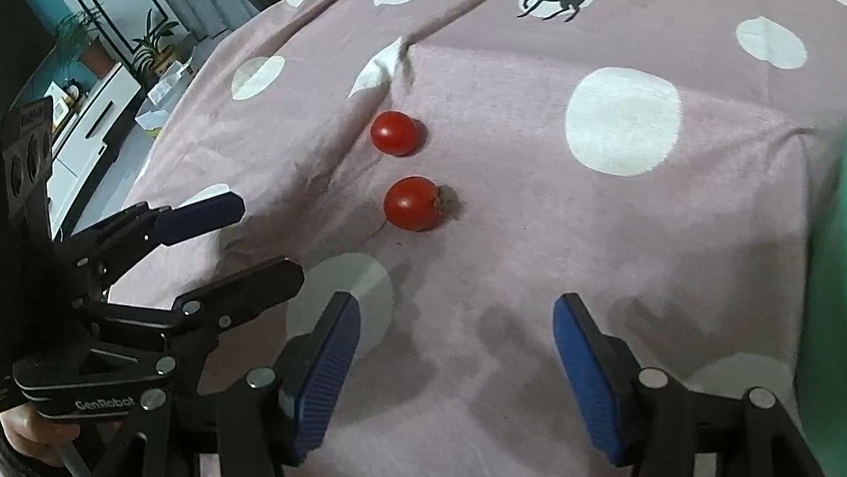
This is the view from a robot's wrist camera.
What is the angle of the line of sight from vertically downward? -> 34 degrees.
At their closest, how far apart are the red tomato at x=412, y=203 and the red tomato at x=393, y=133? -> 4.0 cm.
